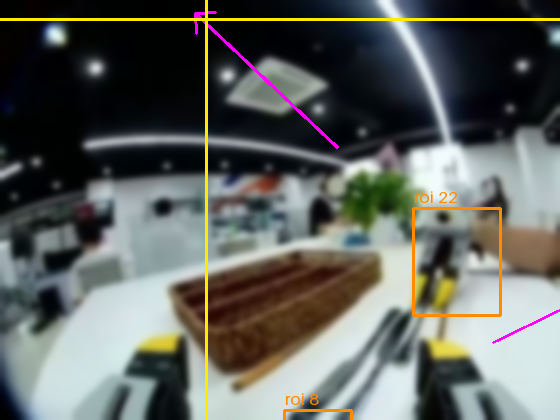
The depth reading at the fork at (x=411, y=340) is 149 millimetres.
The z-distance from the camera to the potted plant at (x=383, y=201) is 714 millimetres.
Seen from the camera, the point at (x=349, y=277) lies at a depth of 279 millimetres.
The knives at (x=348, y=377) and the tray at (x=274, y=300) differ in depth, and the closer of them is the knives.
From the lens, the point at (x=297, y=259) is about 539 millimetres away.
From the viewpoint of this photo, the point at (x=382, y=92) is 2420 millimetres away.
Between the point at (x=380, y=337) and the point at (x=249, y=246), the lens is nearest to the point at (x=380, y=337).
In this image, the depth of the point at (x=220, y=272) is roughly 412 millimetres.
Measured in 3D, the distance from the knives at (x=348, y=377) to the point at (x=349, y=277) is 166 millimetres.
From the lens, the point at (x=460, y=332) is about 125 millimetres away.
